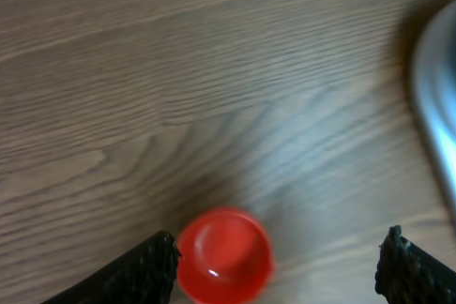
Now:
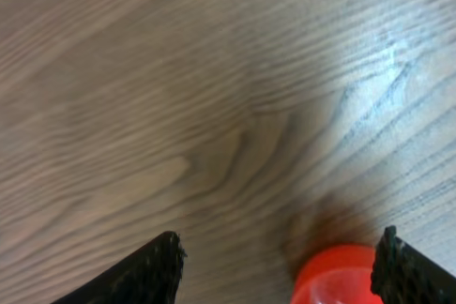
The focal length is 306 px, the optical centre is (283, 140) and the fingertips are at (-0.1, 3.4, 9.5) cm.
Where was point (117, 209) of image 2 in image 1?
[29, 192]
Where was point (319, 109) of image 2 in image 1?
[210, 125]
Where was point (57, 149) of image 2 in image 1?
out of view
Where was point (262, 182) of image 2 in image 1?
[162, 174]
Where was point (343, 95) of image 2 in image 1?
[228, 117]
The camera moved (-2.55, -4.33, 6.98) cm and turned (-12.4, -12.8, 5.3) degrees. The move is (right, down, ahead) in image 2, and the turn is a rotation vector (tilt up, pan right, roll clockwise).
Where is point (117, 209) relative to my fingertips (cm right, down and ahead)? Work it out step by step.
In image 1: (29, 192)
Lens distortion: small
With the camera's turn undone = (29, 192) rotated by (12.4, 12.8, -5.3) degrees = (133, 139)
Shift in y = 139 - 209 = -70 px
Pixels from centre = 139 - 140 = -1 px
Depth = (focal length × move down - pixels from centre × move ahead) / shift = (306 × (-4.33) - (-1) × 6.98) / (-70) = (-1324.98 - (-6.98)) / (-70) = -1318 / (-70) = 18.8 cm
Right of the camera = (x - centre x) × depth / focal length = (117 - 283) × 18.8 / 306 = -10.2 cm
Down from the camera = (y - centre y) × depth / focal length = (209 - 140) × 18.8 / 306 = 4.2 cm
Offset = (right, down, depth) - fingertips = (-10.2, 4.2, 18.8) - (-0.1, 3.4, 9.5) = (-10.1, 0.8, 9.3) cm
Between the fingers? no
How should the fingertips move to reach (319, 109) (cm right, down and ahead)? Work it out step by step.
In image 1: (210, 125)
Lens distortion: small
With the camera's turn undone = (210, 125) rotated by (12.4, 12.8, -5.3) degrees = (274, 62)
Shift in y = 62 - 109 = -47 px
Pixels from centre = 62 - 140 = -78 px
Depth = (focal length × move down - pixels from centre × move ahead) / shift = (306 × (-4.33) - (-78) × 6.98) / (-47) = (-1324.98 - (-544.44)) / (-47) = -780.54 / (-47) = 16.6 cm
Right of the camera = (x - centre x) × depth / focal length = (319 - 283) × 16.6 / 306 = 2.0 cm
Down from the camera = (y - centre y) × depth / focal length = (109 - 140) × 16.6 / 306 = -1.7 cm
Offset = (right, down, depth) - fingertips = (2.0, -1.7, 16.6) - (-0.1, 3.4, 9.5) = (2.1, -5.1, 7.1) cm
Between the fingers? no
